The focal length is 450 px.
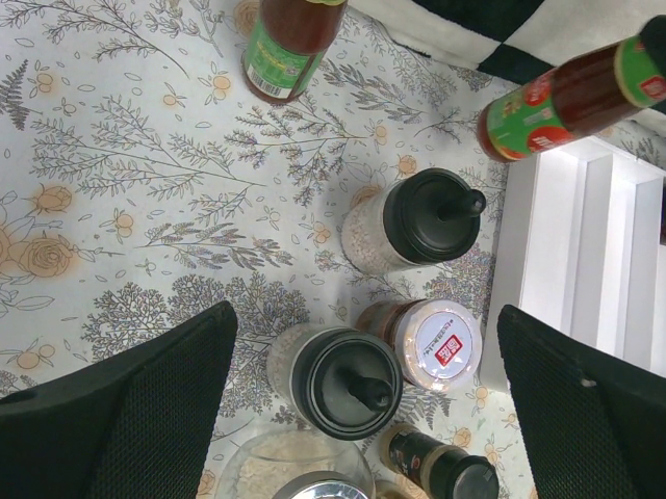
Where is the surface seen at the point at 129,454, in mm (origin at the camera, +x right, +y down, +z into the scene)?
(-38, 38, 86)

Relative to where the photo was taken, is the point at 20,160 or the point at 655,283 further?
the point at 655,283

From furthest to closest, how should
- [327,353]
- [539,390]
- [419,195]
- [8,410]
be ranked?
1. [419,195]
2. [327,353]
3. [539,390]
4. [8,410]

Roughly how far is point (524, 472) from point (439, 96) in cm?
37.1

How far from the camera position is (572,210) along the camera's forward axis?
46.2 cm

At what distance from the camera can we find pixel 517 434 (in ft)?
1.342

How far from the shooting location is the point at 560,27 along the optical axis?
0.345 metres

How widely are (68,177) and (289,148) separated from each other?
0.158 meters

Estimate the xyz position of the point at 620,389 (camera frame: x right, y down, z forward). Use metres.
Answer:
(0.051, 0.025, 0.074)

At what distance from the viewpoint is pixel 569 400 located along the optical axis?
0.301 ft

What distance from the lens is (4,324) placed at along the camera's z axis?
30.1cm

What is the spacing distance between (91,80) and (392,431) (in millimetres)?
350

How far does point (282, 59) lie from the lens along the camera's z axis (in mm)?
306

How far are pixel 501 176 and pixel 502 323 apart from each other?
335 millimetres

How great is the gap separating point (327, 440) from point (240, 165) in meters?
0.215

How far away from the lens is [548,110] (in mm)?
285

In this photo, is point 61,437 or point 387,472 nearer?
point 61,437

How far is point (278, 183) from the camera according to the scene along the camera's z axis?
367 mm

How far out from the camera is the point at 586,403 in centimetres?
8.4

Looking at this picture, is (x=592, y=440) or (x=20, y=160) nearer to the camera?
(x=592, y=440)

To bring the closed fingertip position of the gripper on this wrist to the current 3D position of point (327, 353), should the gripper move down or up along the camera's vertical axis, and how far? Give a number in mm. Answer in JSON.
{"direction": "down", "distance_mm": 38}

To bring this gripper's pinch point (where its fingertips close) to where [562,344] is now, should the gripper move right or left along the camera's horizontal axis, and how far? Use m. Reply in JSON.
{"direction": "right", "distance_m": 0.042}

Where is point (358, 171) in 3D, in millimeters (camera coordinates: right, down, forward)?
(23, -68, 391)

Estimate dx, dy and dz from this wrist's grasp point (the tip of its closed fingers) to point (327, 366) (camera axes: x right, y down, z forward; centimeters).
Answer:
(-1.5, 4.4, 10.0)

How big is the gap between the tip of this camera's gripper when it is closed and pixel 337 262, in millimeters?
226

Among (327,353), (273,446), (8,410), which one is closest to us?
(8,410)

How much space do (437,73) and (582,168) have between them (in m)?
0.198
